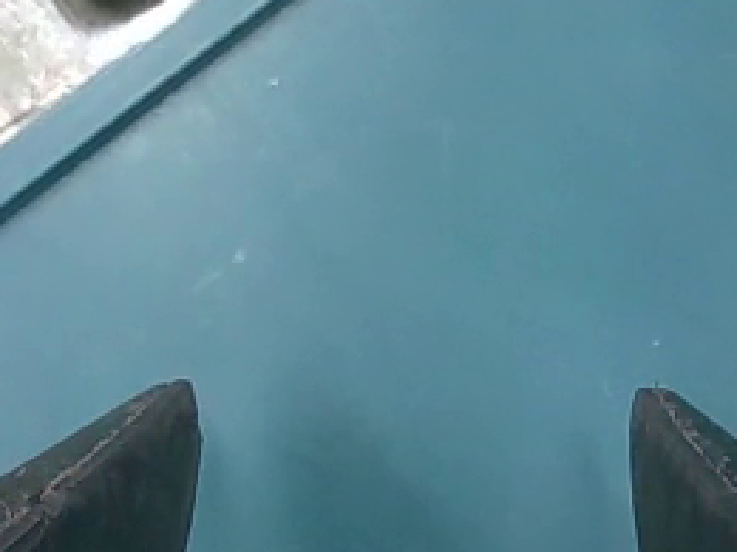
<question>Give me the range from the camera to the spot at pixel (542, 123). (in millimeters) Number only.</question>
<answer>191</answer>
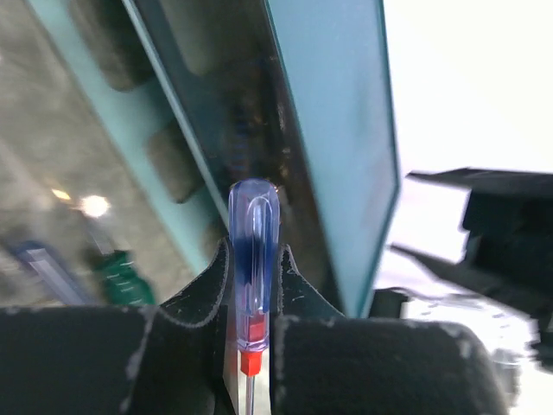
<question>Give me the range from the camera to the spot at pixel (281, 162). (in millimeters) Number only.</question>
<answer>203</answer>
